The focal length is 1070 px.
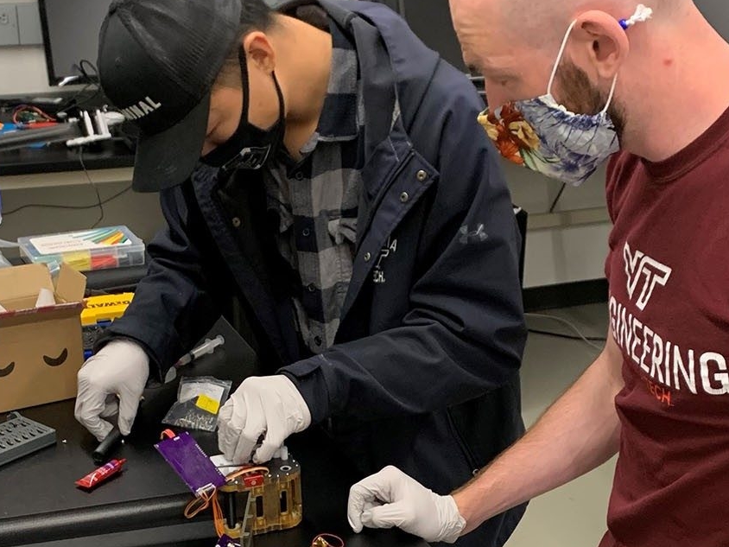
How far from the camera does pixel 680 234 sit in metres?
1.00

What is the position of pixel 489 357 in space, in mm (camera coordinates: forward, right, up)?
(1391, 163, -110)

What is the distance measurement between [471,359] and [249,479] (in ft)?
1.16

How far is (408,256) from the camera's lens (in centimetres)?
142

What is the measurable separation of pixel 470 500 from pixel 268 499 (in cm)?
26

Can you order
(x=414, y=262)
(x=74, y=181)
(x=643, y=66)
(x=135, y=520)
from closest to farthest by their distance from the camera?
(x=643, y=66)
(x=135, y=520)
(x=414, y=262)
(x=74, y=181)

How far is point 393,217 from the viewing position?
1384mm

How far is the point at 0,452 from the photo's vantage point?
1.36 metres

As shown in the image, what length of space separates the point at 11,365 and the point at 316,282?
0.45 meters

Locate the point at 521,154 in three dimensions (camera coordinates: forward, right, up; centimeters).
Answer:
(118, 17, 13)

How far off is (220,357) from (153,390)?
0.17 meters

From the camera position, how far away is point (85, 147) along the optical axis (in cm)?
289

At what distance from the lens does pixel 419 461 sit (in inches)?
57.5

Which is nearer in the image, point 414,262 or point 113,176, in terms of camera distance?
point 414,262

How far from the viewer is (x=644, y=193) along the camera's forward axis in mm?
1072

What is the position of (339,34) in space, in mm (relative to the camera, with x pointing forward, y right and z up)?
(1496, -34, 330)

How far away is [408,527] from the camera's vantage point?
47.3 inches

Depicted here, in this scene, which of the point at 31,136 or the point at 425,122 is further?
the point at 31,136

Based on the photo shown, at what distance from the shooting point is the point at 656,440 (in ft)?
3.57

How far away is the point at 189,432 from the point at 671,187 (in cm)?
74

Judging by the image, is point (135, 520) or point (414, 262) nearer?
point (135, 520)

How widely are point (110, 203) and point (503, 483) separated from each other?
2.38 metres

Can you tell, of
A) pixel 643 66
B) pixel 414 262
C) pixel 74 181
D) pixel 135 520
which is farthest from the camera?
pixel 74 181
